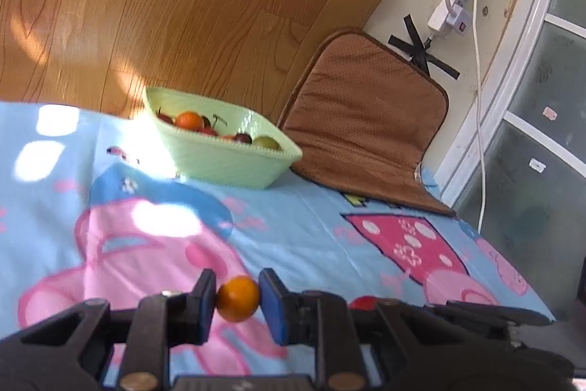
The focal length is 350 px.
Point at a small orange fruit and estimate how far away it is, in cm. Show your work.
Position in the image: (238, 298)
Opposite edges: (219, 314), (256, 284)
Span in the image = √((256 - 219)² + (314 - 284)²) = 48 px
Physical span ≈ 2.1 cm
Distance = focal length · physical span / span in the image = 350 · 2.1 / 48 = 15.3 cm
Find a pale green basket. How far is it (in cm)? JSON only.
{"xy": [204, 158], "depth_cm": 34.5}
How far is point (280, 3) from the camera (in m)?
0.45
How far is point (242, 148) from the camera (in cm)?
34.4
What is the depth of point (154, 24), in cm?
42.6
